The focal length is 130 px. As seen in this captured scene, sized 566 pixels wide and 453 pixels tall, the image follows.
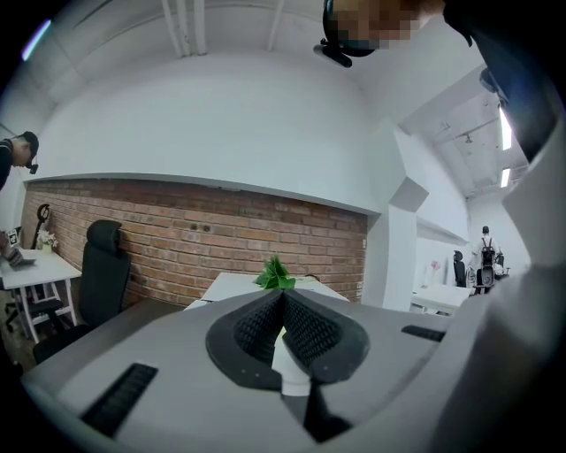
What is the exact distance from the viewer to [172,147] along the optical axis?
50.5cm

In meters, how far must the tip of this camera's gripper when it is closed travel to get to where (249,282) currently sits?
0.402

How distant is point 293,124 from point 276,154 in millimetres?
263

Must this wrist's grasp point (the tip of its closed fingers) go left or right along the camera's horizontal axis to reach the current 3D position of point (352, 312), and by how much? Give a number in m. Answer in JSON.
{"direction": "right", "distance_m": 0.034}

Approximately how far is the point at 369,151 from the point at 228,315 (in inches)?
47.01

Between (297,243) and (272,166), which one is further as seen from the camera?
(297,243)

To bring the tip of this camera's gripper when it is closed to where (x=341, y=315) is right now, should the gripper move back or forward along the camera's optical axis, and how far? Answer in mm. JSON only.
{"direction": "back", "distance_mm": 45}

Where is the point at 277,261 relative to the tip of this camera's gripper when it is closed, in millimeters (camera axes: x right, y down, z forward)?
(-27, 64, 312)

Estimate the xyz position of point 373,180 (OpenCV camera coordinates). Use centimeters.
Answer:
(63.1, -31.0, 80.1)

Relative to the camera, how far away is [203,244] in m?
0.629

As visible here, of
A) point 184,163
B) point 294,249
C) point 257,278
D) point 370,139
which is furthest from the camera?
point 370,139

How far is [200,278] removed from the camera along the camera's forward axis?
603mm

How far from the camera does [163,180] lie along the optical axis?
551mm

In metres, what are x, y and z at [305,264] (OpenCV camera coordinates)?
(0.131, 0.227, 0.756)

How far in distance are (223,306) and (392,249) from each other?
38.62 inches

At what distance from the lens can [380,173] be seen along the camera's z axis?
0.798 m

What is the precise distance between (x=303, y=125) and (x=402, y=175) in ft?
2.269

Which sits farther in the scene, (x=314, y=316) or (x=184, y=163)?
(x=184, y=163)

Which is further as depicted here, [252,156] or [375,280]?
[375,280]

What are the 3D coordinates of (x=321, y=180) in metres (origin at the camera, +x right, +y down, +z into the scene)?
(0.207, -0.240, 0.685)

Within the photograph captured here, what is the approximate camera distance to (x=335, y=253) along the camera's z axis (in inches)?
32.11

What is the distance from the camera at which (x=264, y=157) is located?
2.032ft

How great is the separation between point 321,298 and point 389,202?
95.8 cm

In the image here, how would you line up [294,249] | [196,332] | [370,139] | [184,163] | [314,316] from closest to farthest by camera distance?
[196,332]
[314,316]
[184,163]
[294,249]
[370,139]

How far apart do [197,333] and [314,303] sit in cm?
7.2

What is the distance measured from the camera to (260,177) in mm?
604

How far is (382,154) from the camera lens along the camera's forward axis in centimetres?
77.5
